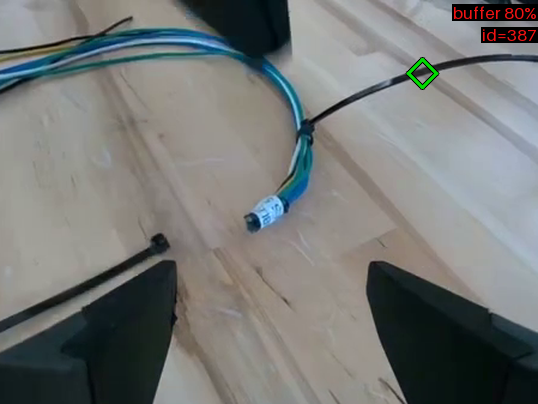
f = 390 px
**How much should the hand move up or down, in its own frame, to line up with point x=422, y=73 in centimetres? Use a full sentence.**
The vertical component of point x=422, y=73's offset from the gripper axis, in the wrist image, is 5.0 centimetres up.

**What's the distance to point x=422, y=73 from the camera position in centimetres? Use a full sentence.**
Point x=422, y=73 appears at a camera distance of 29.6 centimetres.

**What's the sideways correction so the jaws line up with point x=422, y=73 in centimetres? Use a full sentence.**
The lateral offset of point x=422, y=73 from the gripper fingertips is 12.8 centimetres right.

